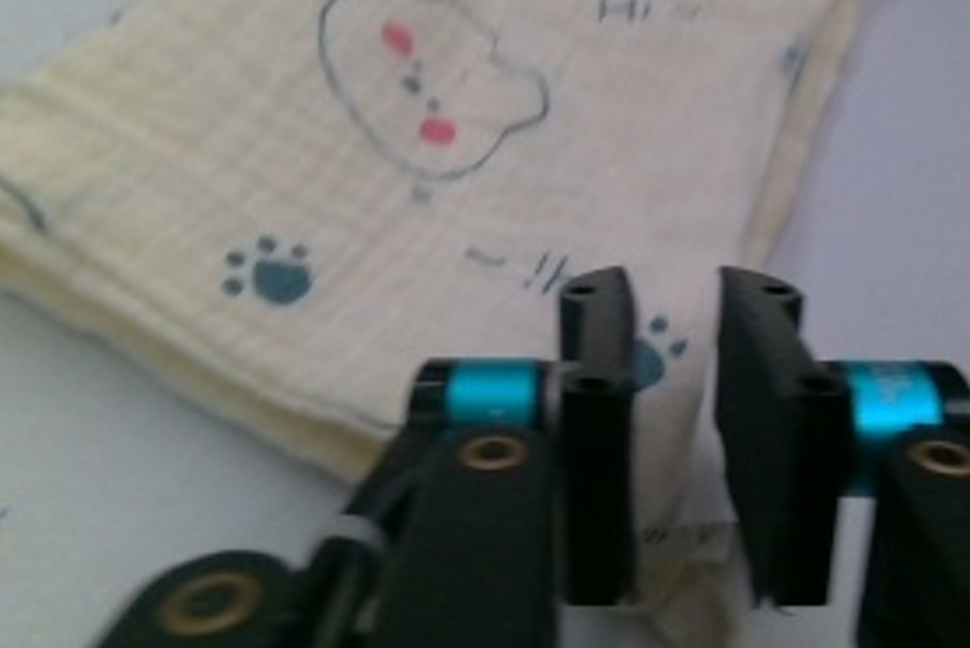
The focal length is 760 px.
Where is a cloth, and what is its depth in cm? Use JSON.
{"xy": [467, 96], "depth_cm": 17.5}
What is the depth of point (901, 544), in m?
0.065
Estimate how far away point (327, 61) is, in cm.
16.3
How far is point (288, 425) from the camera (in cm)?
12.5
